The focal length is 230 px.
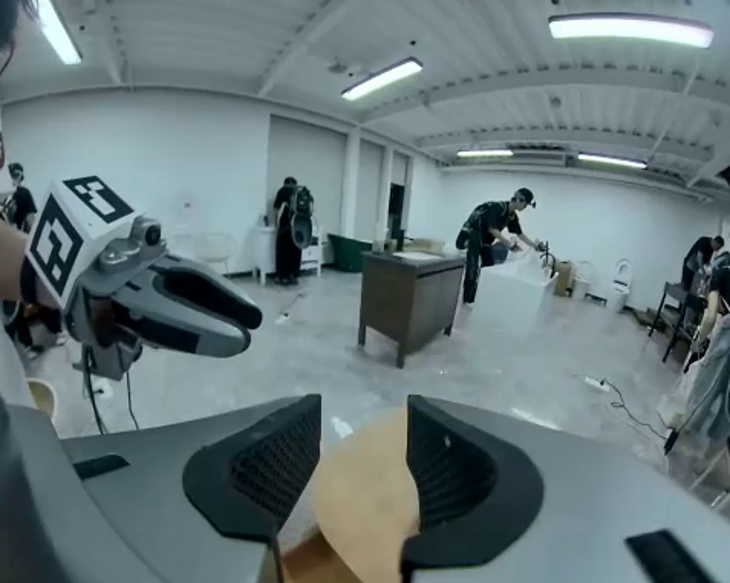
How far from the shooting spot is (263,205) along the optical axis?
3.187m

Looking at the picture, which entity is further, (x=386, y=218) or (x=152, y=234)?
(x=386, y=218)

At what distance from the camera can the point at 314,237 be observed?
3540mm

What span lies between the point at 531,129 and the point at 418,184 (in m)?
2.696

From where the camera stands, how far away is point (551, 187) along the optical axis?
375.8 cm

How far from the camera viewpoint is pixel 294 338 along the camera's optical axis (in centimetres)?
186.6

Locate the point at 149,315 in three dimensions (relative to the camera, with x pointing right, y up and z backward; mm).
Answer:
(-144, -17, -119)

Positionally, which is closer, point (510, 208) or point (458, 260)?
point (458, 260)

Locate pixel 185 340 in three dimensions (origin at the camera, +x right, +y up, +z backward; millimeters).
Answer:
(-120, -34, -130)

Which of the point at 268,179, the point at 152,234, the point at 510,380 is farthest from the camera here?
the point at 268,179

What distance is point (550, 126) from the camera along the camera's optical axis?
102.21 inches

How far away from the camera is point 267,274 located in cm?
334.9

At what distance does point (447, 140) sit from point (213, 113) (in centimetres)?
421.1

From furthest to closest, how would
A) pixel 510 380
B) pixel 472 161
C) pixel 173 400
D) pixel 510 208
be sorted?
pixel 472 161 → pixel 510 208 → pixel 510 380 → pixel 173 400

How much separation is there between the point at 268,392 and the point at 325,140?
4.042 meters

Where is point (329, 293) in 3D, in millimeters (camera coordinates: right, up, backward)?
(-464, -22, -3012)

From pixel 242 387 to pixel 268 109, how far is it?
371.5 centimetres

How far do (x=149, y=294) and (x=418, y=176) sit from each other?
5762mm

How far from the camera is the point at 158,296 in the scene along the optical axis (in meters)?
0.129

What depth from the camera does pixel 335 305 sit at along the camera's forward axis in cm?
262.7

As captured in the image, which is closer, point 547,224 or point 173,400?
point 173,400

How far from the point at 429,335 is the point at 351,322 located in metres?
0.813

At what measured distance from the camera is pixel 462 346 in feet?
6.383
